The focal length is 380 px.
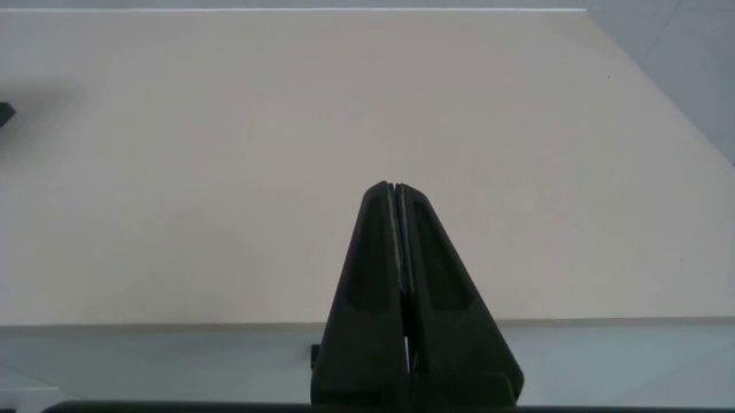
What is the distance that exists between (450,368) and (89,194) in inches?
17.45

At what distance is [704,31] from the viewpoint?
676 mm

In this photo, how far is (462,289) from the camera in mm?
79

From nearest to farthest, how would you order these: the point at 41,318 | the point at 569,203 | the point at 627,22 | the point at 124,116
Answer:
1. the point at 41,318
2. the point at 569,203
3. the point at 124,116
4. the point at 627,22

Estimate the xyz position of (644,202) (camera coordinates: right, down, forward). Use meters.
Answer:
(0.277, -0.003, 0.372)

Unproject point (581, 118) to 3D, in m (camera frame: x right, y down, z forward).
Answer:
(0.262, -0.106, 0.456)

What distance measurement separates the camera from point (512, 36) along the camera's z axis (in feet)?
1.94

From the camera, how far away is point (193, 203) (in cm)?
37.8

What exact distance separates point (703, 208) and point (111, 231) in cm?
57.5

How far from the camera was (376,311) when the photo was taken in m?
0.07

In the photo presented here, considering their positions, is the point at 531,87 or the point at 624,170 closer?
the point at 624,170

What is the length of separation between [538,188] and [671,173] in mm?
149

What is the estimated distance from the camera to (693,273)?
323 millimetres

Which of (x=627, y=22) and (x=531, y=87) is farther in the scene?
(x=627, y=22)

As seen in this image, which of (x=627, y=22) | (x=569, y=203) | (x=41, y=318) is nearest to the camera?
(x=41, y=318)

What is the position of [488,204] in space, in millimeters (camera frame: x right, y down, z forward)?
(121, -1, 373)

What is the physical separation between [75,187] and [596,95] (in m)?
0.63

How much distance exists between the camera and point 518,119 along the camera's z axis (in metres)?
0.46

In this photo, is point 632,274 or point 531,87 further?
point 531,87

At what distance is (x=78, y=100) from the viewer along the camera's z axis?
0.49 metres

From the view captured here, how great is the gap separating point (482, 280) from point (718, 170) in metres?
0.30

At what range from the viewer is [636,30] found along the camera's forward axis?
678 millimetres

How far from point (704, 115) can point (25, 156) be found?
1.18m
